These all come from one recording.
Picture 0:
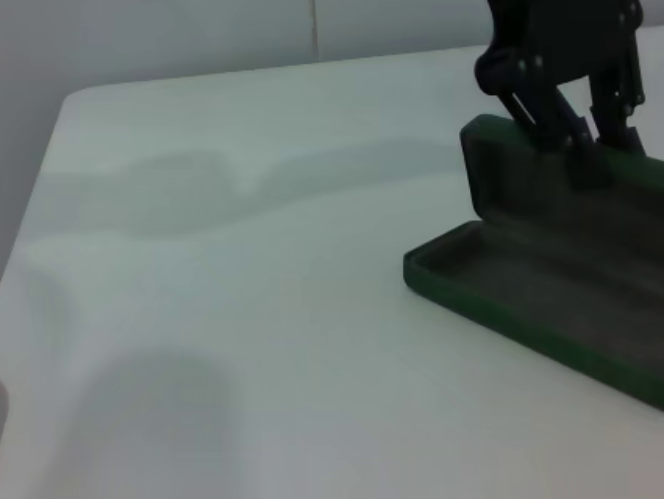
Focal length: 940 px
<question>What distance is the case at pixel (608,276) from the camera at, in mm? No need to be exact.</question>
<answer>508 millimetres</answer>
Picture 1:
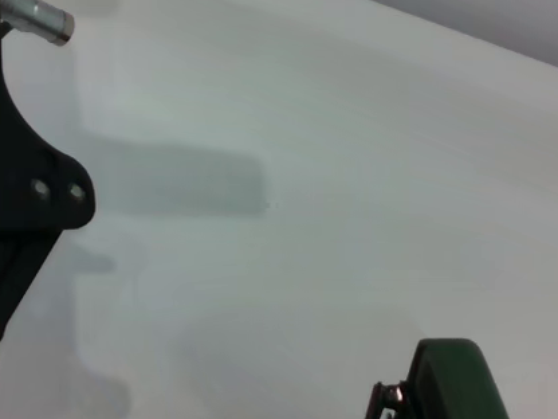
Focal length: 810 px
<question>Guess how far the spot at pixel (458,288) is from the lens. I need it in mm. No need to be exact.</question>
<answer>441 millimetres</answer>
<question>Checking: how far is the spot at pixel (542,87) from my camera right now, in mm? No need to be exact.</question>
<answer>697 millimetres</answer>
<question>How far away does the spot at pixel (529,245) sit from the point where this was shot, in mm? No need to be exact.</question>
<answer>501 millimetres</answer>
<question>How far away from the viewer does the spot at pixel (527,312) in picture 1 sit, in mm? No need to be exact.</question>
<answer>450 millimetres</answer>
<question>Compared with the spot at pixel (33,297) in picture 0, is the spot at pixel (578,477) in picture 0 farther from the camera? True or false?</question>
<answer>false</answer>
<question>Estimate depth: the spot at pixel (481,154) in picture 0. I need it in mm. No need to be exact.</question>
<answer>536 millimetres</answer>
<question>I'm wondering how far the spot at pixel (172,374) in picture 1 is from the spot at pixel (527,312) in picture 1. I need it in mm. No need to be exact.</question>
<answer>218 millimetres</answer>
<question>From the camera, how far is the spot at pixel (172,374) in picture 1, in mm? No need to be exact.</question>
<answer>324 millimetres</answer>
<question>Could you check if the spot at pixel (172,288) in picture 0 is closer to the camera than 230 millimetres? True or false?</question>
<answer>false</answer>
